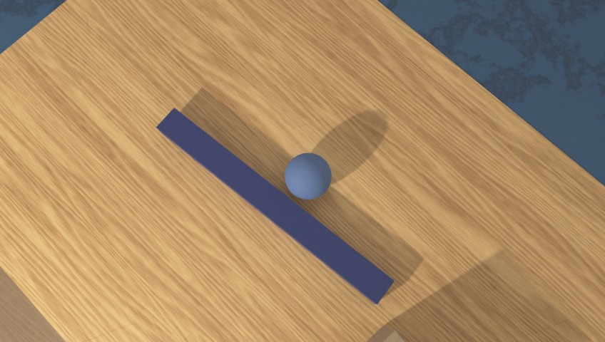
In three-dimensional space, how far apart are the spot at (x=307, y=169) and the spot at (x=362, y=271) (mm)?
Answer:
102
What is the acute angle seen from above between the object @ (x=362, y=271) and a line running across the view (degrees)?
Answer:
39
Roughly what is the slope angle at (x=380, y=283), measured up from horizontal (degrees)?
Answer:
0
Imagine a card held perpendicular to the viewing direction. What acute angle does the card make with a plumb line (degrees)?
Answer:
76
